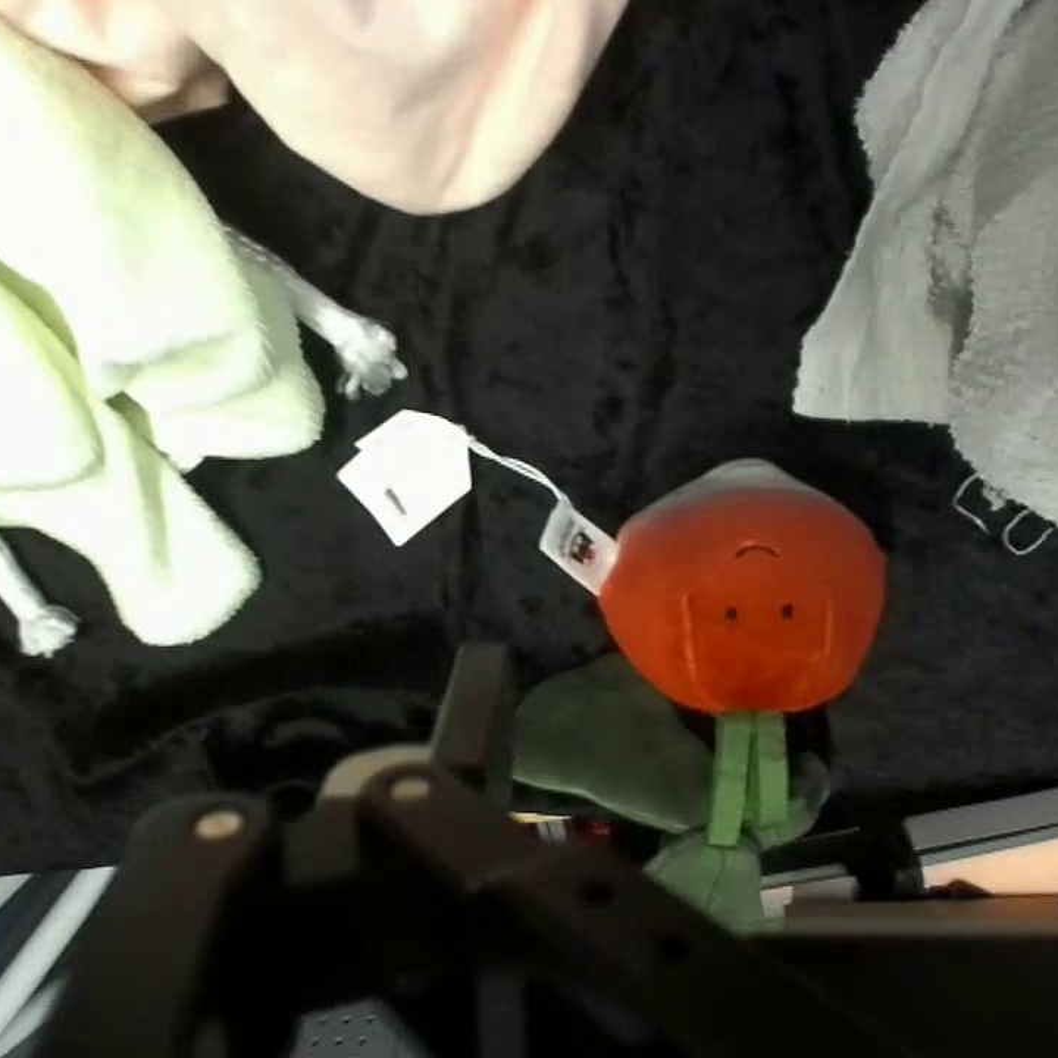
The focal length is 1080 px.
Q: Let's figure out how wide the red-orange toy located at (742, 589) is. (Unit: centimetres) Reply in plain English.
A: The red-orange toy located at (742, 589) measures 7.9 cm across.
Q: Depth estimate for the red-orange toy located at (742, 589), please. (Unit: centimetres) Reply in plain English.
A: The red-orange toy located at (742, 589) appears at a camera distance of 29.0 cm.
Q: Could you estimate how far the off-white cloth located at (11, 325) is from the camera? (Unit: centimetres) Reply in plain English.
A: In camera coordinates, the off-white cloth located at (11, 325) has a depth of 29.8 cm.
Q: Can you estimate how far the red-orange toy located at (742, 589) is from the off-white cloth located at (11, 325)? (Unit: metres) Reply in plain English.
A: The real-world distance between the off-white cloth located at (11, 325) and the red-orange toy located at (742, 589) is approximately 0.214 m.
